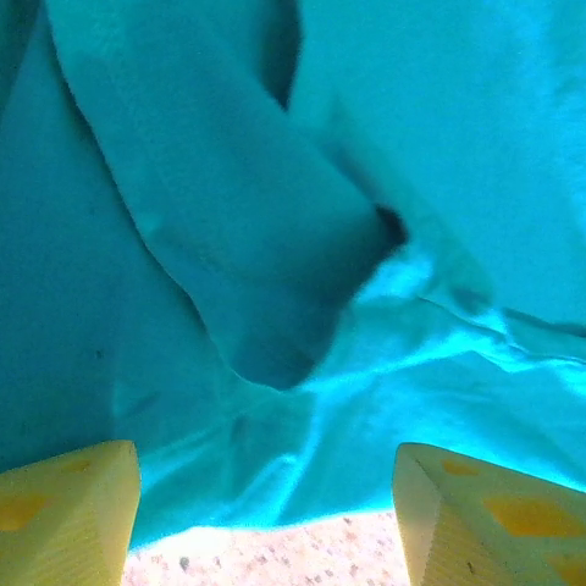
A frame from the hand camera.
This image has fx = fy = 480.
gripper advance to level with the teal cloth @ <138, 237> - 3.8 cm
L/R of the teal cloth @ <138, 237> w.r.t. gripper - Left
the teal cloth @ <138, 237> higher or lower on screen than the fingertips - Higher
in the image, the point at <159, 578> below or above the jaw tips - Below
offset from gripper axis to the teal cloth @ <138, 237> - 3.0 cm left, then 3.3 cm up
